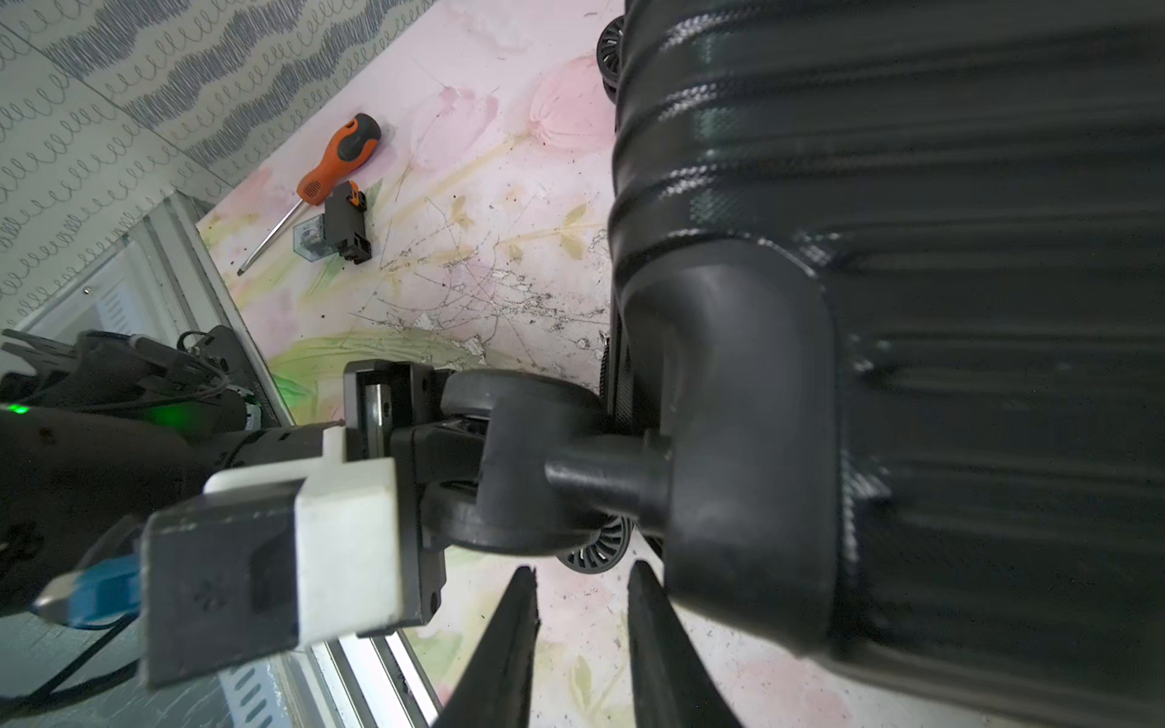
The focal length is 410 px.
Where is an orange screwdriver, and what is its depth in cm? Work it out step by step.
Position in the image: (354, 142)
Edge pixels: (238, 274), (374, 120)
Size in pixels = √((374 − 238)² + (274 − 120)²) = 205 px
True size ≈ 20.0 cm
Depth = focal length × true size / size in pixels = 410 × 20.0 / 205 = 40.0 cm
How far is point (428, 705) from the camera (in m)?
0.27
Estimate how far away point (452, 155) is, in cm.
40.1
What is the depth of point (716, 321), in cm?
8.3
